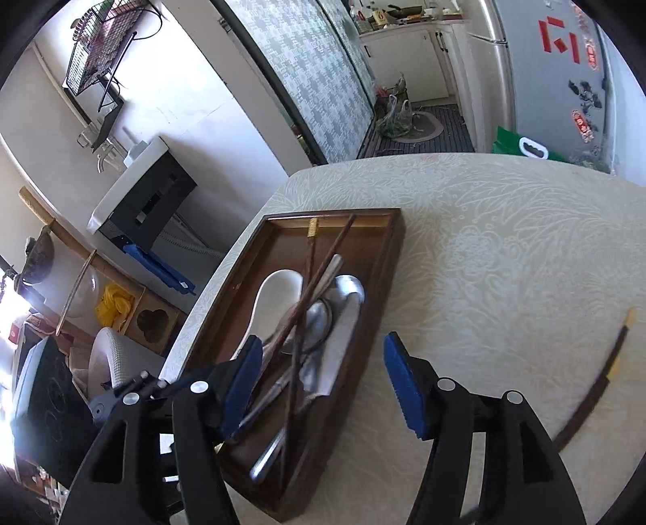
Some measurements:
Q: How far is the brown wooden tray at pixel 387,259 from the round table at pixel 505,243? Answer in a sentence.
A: They're about 12 centimeters apart.
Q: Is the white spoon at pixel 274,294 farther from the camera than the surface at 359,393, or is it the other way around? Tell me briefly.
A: the white spoon at pixel 274,294
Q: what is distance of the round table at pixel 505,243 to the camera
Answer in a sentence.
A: That's 18 centimeters.
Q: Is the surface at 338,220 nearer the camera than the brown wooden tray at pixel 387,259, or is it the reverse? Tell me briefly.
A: The brown wooden tray at pixel 387,259, it seems.
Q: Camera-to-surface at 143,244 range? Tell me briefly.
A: About 68 centimeters.
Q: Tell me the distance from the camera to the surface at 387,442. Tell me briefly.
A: 14 centimeters, roughly.
